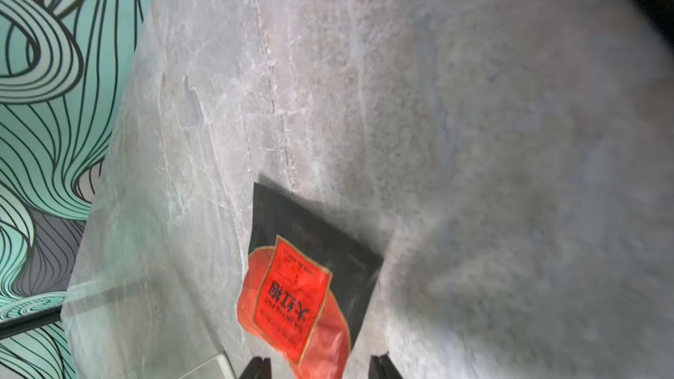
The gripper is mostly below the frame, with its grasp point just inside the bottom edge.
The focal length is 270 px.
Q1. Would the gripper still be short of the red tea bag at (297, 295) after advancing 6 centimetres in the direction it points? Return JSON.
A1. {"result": false}

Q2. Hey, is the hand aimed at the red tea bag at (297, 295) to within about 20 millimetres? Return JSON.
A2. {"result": true}

